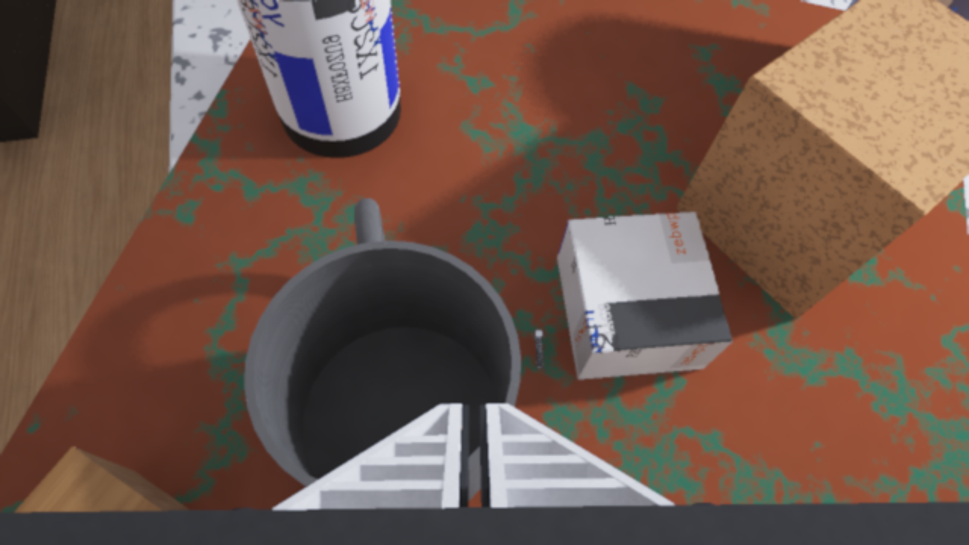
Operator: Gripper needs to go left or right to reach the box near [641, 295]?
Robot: right
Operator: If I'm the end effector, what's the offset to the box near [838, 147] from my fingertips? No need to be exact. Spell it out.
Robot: one hundred thirty-four millimetres to the right, thirty millimetres up, one hundred forty-five millimetres forward
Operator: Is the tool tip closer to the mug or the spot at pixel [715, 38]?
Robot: the mug
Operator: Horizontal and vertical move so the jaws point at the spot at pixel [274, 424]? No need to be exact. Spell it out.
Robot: sixty-eight millimetres to the left, fifty-nine millimetres down
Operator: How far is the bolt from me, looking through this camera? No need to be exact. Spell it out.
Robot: two hundred ninety-five millimetres
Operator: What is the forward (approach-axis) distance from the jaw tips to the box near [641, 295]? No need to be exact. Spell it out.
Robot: one hundred sixty-four millimetres
